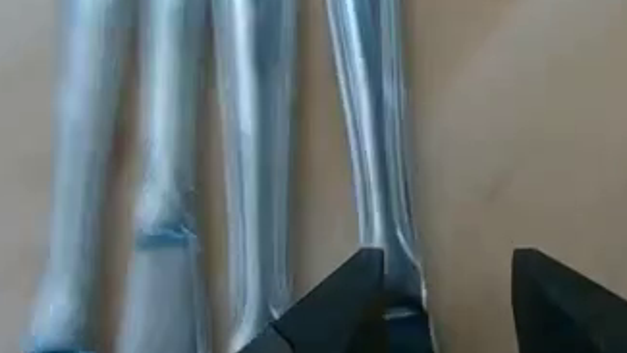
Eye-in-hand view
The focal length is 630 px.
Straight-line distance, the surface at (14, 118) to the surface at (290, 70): 0.06 meters.
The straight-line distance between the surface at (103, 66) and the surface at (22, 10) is 0.03 meters.
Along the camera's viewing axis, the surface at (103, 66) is 0.14 meters out.
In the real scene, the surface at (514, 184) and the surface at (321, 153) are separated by 0.04 meters, point to point.
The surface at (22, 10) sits 0.16 meters from the camera.
